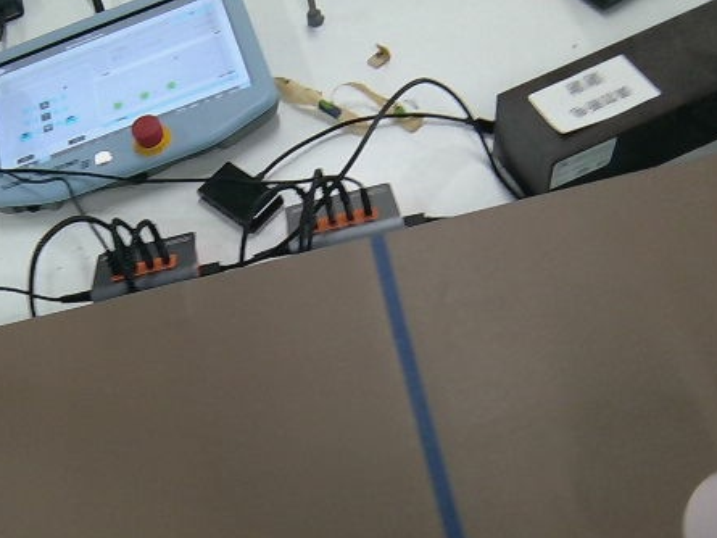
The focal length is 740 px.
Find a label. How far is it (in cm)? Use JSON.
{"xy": [608, 87], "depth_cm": 56.2}
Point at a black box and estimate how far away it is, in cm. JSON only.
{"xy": [701, 55], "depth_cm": 55.7}
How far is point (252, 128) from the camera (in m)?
0.706
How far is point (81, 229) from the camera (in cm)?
70.6
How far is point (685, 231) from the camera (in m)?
0.461
